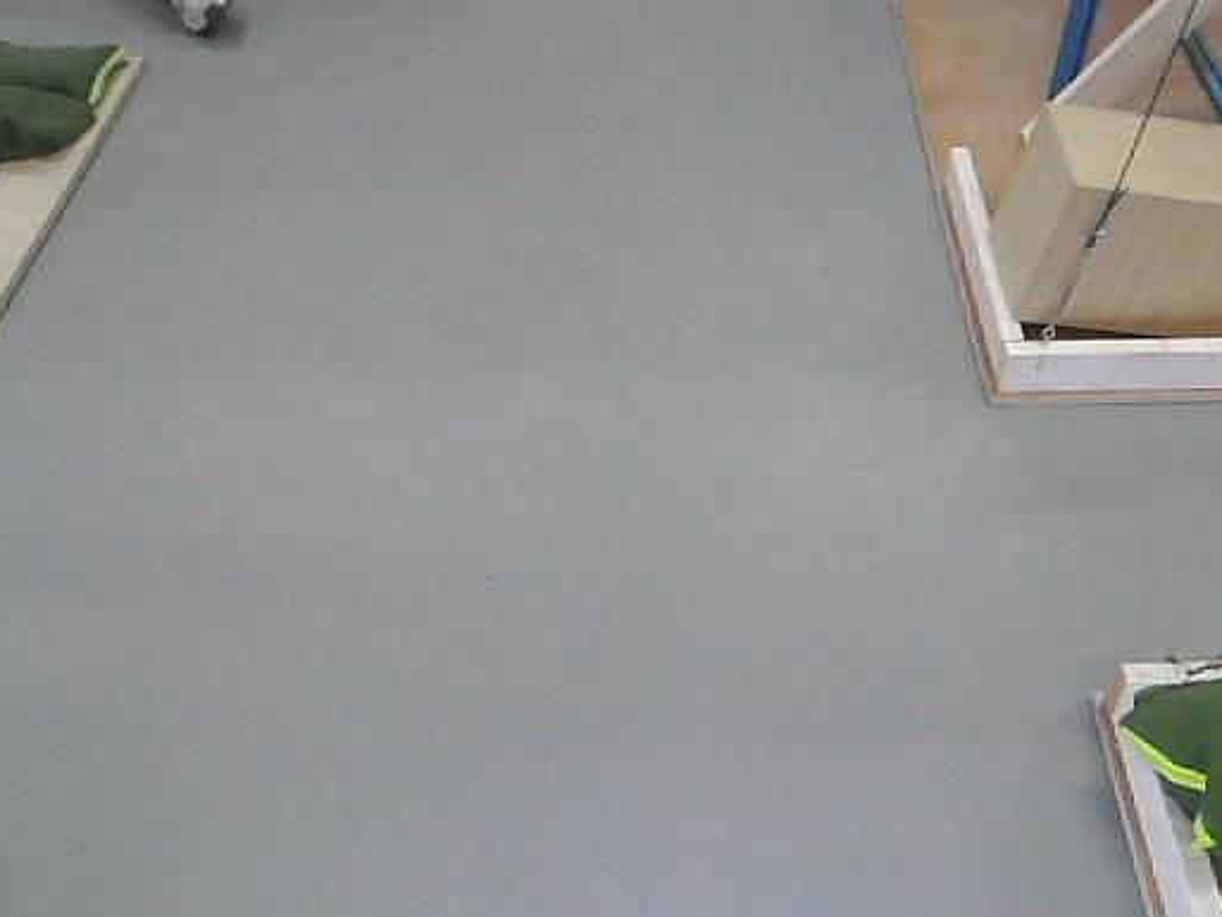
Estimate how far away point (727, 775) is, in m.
1.407
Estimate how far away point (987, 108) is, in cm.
231.1
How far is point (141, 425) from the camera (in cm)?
181.4
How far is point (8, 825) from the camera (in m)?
1.358
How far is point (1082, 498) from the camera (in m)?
1.683
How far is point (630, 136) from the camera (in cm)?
228.8
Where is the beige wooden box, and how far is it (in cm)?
(1104, 213), 166.4 cm
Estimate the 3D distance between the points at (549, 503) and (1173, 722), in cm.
87.5
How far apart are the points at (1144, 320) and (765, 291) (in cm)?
61.0
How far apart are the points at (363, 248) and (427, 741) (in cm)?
100.4
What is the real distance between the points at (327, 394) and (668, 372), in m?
0.539
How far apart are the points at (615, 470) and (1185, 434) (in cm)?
86.0
